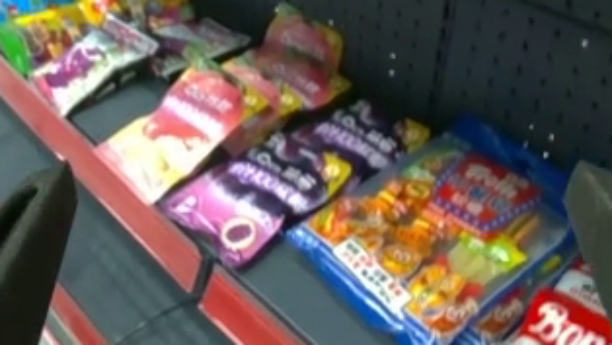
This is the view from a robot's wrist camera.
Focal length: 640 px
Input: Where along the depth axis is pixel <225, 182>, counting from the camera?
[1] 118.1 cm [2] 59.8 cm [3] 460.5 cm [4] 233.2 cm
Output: [2] 59.8 cm
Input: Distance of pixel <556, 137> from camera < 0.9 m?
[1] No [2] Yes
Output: [2] Yes
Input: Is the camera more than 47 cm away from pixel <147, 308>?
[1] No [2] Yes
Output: [2] Yes
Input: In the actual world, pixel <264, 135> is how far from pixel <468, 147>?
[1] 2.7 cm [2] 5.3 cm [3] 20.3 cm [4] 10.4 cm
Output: [3] 20.3 cm
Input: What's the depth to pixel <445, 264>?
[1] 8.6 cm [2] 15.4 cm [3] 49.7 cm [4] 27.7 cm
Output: [3] 49.7 cm
